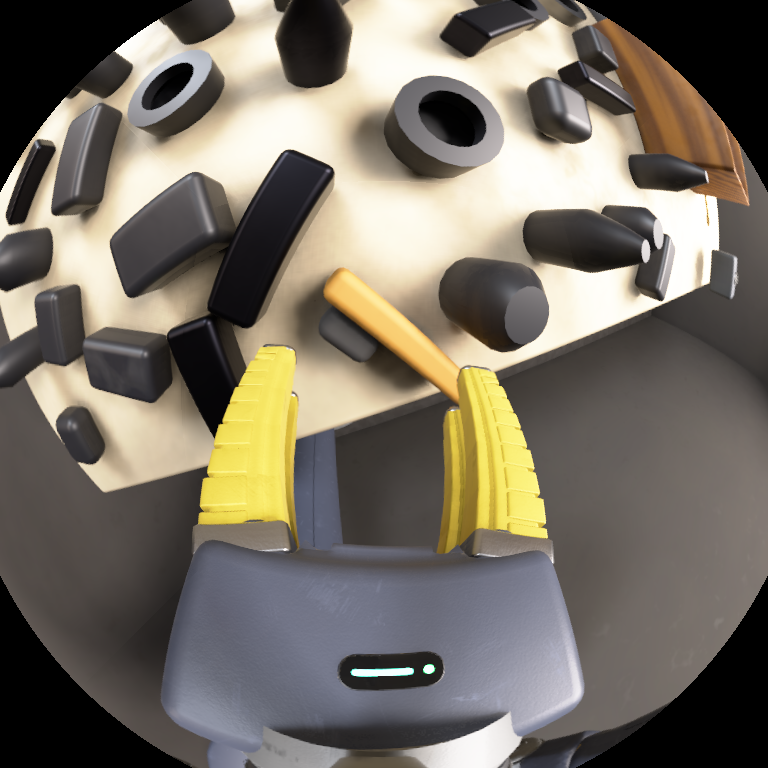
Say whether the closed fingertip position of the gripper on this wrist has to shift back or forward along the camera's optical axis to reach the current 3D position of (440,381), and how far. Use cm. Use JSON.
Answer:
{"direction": "forward", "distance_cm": 6.5}

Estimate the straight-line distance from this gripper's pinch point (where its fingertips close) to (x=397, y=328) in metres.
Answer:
0.058

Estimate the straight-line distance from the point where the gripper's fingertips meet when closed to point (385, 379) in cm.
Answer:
12.4

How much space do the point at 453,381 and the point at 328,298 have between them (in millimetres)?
121

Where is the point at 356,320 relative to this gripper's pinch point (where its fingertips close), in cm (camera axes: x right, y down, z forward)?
(-1.4, -4.8, 3.0)

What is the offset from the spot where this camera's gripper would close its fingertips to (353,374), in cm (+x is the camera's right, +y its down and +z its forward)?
(-2.6, -1.3, 11.4)

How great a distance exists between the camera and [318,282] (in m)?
0.211

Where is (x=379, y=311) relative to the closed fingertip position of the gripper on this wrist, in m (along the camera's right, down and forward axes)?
(0.002, -0.054, 0.027)

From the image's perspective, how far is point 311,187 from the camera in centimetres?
13.3

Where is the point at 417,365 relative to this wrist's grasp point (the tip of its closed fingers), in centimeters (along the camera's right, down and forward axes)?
(3.1, -1.8, 5.4)

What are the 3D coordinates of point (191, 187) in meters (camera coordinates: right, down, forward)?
(-0.131, -0.134, 0.104)

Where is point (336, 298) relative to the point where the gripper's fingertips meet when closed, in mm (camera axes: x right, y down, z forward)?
(-27, -61, 18)

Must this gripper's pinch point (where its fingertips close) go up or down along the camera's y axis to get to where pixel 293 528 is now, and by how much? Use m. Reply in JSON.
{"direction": "down", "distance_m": 0.049}

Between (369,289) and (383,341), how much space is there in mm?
40

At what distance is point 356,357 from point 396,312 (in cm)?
4.8

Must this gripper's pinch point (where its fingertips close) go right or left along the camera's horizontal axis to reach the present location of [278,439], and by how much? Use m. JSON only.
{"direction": "left", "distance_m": 0.029}

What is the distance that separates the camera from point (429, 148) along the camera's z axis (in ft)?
0.434

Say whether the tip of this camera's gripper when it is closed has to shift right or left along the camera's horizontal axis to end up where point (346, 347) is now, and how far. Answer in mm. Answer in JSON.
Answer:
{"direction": "left", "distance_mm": 24}

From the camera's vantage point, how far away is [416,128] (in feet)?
0.401

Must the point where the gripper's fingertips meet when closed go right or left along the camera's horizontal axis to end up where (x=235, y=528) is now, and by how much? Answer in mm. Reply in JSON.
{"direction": "left", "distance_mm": 30}
